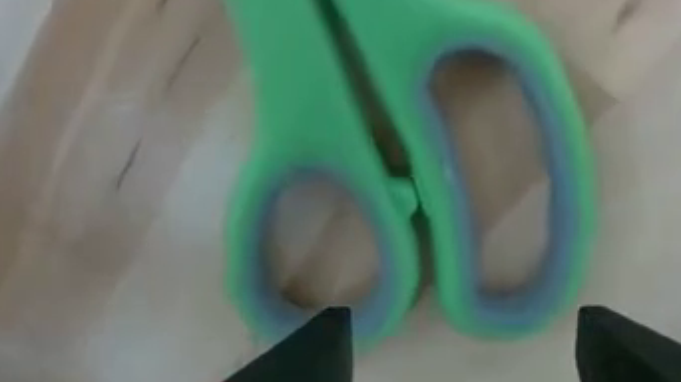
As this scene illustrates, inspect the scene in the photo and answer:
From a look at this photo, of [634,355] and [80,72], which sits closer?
[634,355]

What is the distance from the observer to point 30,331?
0.495ft

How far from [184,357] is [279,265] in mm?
36

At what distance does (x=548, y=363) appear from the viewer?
0.157m

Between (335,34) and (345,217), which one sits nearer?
(335,34)

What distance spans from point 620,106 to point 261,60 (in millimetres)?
70

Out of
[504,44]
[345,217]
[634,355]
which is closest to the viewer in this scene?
[634,355]

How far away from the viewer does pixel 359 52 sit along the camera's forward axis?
0.115 meters

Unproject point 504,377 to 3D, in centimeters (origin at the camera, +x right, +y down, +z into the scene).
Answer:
(4.2, 4.7, 15.9)

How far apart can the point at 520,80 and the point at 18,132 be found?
0.094 m

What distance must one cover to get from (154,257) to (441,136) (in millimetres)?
66

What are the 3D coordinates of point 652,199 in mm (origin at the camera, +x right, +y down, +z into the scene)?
(68, 2, 134)

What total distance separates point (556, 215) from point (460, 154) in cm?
2.4

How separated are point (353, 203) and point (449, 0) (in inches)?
1.77

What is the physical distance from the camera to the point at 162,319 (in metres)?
0.149

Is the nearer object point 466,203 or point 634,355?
point 634,355

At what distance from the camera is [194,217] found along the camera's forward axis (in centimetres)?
13.6

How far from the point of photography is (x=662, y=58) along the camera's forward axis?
119 millimetres

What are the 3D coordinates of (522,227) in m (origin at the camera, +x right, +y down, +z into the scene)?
(0.040, 0.008, 0.138)

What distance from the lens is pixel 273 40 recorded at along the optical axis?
0.367 ft

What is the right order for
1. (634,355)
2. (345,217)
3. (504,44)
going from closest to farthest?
1. (634,355)
2. (504,44)
3. (345,217)

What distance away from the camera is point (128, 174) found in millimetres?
132

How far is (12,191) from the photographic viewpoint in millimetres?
134
